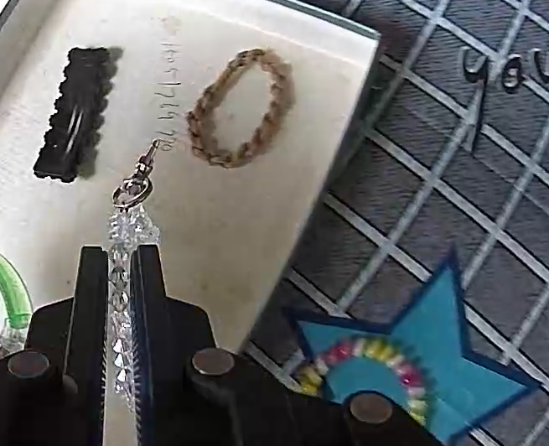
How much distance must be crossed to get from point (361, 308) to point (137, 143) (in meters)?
0.142

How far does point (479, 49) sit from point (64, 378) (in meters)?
0.264

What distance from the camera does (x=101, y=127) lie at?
0.858 feet

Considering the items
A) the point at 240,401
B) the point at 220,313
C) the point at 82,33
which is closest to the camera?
the point at 240,401

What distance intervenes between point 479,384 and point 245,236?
0.475 ft

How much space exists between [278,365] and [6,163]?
0.186 m

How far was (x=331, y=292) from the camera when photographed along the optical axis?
0.821 ft

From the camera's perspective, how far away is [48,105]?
26.7 cm

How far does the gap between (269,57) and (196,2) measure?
5.3cm

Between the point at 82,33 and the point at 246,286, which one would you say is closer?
the point at 246,286

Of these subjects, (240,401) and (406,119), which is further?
(406,119)

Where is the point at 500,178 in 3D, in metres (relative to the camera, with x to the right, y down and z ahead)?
(0.120, -0.017, 0.252)

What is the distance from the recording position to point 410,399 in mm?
239

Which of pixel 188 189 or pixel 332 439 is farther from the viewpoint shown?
pixel 188 189

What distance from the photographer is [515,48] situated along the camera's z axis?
10.22 inches

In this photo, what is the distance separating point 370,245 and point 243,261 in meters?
0.062

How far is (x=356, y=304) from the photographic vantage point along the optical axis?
0.816 feet

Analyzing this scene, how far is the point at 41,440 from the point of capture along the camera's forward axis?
0.214 ft

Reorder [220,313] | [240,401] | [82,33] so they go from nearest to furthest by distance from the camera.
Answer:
1. [240,401]
2. [220,313]
3. [82,33]

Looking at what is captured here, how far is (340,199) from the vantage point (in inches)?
10.04

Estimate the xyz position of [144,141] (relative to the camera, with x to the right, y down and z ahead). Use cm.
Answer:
(-6.7, -4.2, 25.9)

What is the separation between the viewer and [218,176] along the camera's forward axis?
0.834 ft

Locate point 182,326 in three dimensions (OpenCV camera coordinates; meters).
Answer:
(-0.016, 0.019, 0.094)
